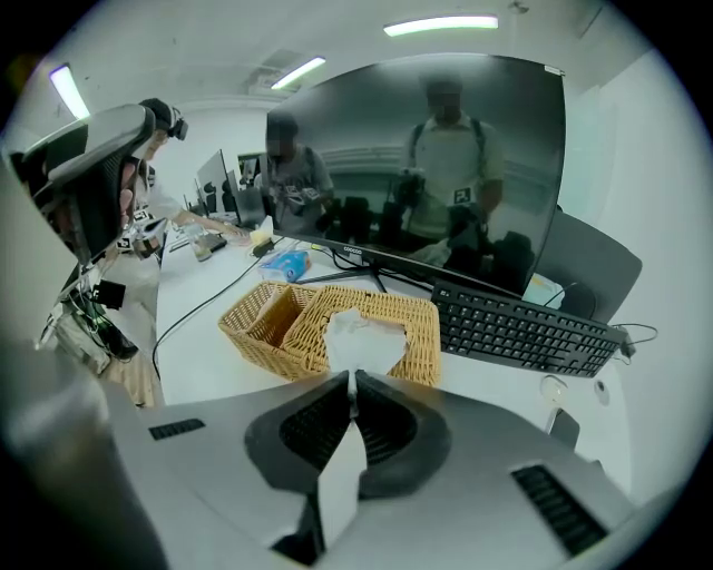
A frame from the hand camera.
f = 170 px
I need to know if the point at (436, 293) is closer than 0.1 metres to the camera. Nope.
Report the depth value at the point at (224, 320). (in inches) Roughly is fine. Around 9 inches.
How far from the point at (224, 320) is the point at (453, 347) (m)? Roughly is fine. Around 0.38 metres.
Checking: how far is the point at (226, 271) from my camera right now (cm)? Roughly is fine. Around 53 centimetres.
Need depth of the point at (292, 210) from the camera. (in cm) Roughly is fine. Around 40 centimetres.
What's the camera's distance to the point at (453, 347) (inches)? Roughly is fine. Around 10 inches.
